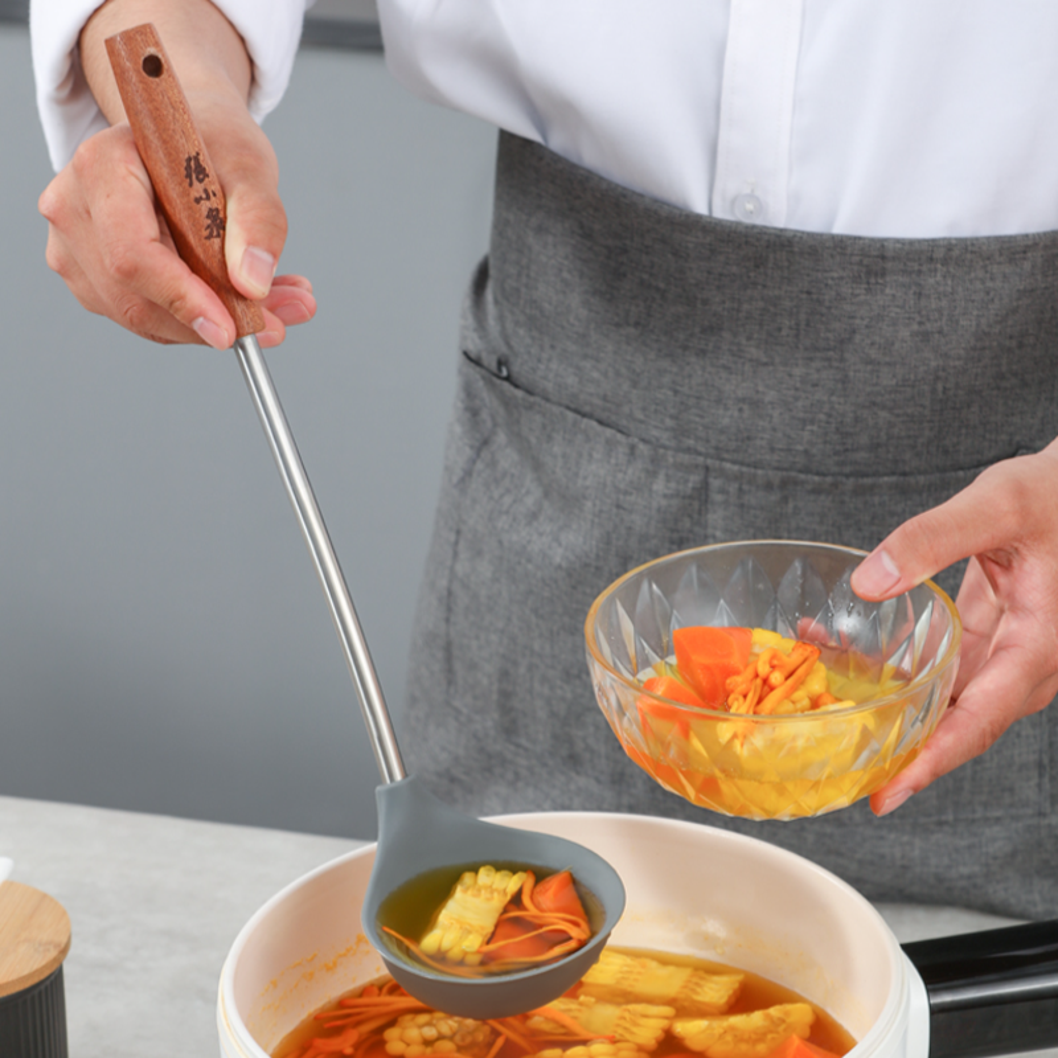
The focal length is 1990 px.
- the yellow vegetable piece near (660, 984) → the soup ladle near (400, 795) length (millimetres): 110
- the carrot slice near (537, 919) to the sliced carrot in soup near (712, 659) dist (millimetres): 105
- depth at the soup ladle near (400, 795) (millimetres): 641
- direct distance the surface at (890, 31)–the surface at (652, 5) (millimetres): 98
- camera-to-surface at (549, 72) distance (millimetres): 830
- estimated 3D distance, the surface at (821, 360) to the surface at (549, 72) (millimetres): 166
